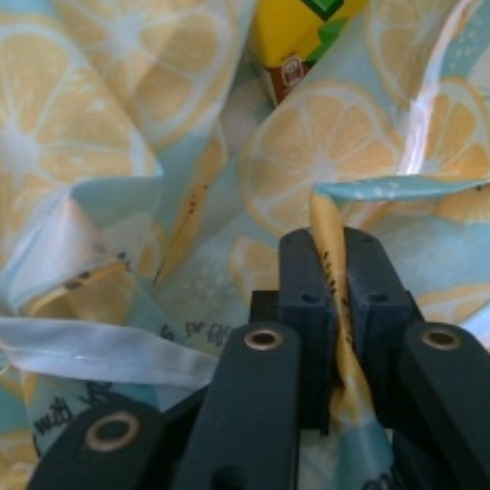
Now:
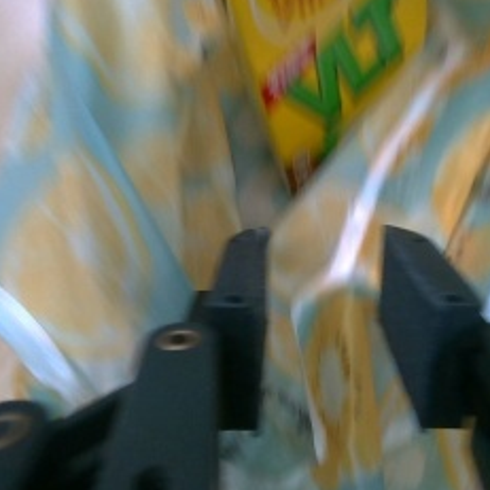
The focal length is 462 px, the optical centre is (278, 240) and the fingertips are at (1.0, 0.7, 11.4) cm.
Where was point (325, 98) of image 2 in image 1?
out of view
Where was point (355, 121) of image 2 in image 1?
[360, 12]
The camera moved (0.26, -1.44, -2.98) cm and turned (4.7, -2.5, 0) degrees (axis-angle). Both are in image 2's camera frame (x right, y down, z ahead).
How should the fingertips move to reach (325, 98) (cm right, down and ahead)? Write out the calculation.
In image 1: out of view, so can't triangulate
Estimated depth ≈ 17.0 cm
Right of the camera = (x - centre x) × depth / focal length = (325 - 278) × 17.0 / 462 = 1.7 cm
Down from the camera = (y - centre y) × depth / focal length = (98 - 240) × 17.0 / 462 = -5.2 cm
Offset = (right, down, depth) - fingertips = (1.7, -5.2, 17.0) - (1.0, 0.7, 11.4) = (0.7, -5.9, 5.6) cm
Would the fingertips close on that exact spot? no
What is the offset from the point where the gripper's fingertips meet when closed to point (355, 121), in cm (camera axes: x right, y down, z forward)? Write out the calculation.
In image 1: (360, 12)
Lens distortion: small
Without the rotation = (360, 12) rotated by (-4.7, 2.5, 0) degrees = (378, 56)
Shift in y = 56 - 121 = -65 px
Pixels from centre = 56 - 240 = -184 px
Depth = (focal length × move down - pixels from centre × move ahead) / shift = (462 × (-1.44) - (-184) × (-2.98)) / (-65) = (-665.28 - 548.32) / (-65) = -1213.6 / (-65) = 18.7 cm
Right of the camera = (x - centre x) × depth / focal length = (355 - 278) × 18.7 / 462 = 3.1 cm
Down from the camera = (y - centre y) × depth / focal length = (121 - 240) × 18.7 / 462 = -4.8 cm
Offset = (right, down, depth) - fingertips = (3.1, -4.8, 18.7) - (1.0, 0.7, 11.4) = (2.1, -5.5, 7.3) cm
Would the fingertips close on that exact spot? no
